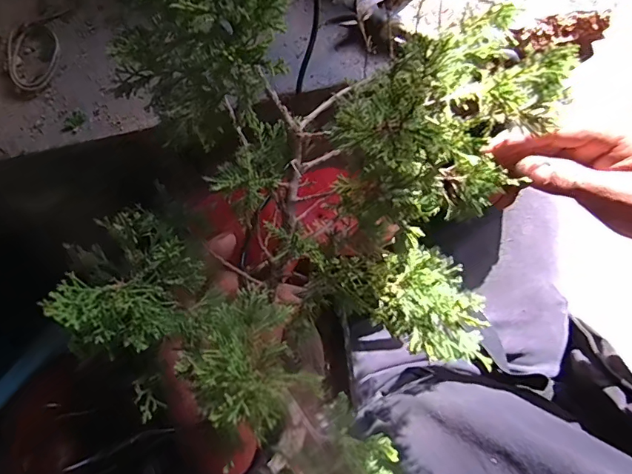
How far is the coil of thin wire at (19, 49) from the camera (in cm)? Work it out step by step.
Edges: (34, 21), (34, 95)
Physical size ≈ 6.3 cm
Apparent size = 95 - 21 = 74 px
Focal length ≈ 440 px
Distance = focal length · physical size / apparent size = 440 · 6.3 / 74 = 37.5 cm
